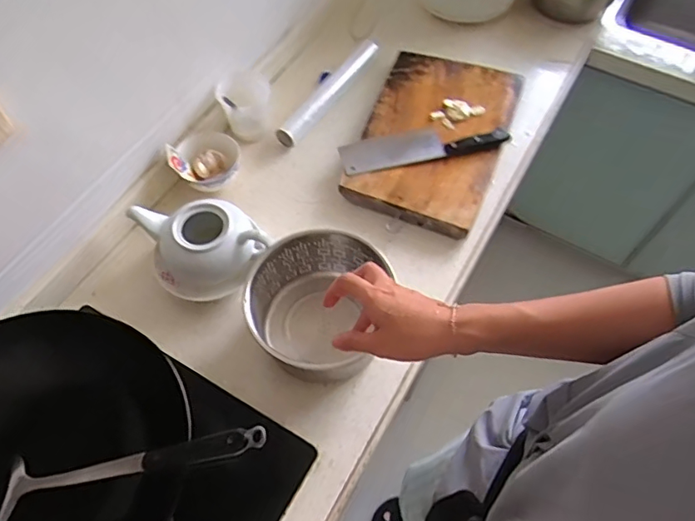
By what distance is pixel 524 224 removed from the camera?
1.736m

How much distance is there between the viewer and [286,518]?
2.234ft

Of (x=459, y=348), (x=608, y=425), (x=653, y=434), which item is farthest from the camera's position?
(x=459, y=348)

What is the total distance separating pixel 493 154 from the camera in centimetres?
96.7

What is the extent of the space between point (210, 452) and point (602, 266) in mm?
1528

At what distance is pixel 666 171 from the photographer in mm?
1336

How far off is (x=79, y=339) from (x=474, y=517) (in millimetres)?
470

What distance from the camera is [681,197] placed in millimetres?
1386

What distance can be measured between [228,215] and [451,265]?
368 millimetres

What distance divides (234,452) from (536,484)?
0.299 metres

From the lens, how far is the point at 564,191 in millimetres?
1523

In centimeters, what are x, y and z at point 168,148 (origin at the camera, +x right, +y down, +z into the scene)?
(-30.4, -19.0, 89.8)

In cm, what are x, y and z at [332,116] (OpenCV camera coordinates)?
(-3.0, -28.5, 105.1)

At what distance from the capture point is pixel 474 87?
3.540 ft

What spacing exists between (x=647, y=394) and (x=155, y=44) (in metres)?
0.882

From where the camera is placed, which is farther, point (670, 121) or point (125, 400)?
point (670, 121)

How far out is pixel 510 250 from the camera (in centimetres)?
172.8

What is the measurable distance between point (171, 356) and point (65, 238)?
1.251 ft

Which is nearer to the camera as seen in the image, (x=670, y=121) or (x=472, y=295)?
(x=670, y=121)

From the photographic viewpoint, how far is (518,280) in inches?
67.66

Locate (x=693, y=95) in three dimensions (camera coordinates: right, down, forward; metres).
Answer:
(0.726, -0.347, 1.121)

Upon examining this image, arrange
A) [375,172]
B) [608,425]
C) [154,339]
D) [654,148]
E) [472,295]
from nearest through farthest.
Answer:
[608,425] → [154,339] → [375,172] → [654,148] → [472,295]
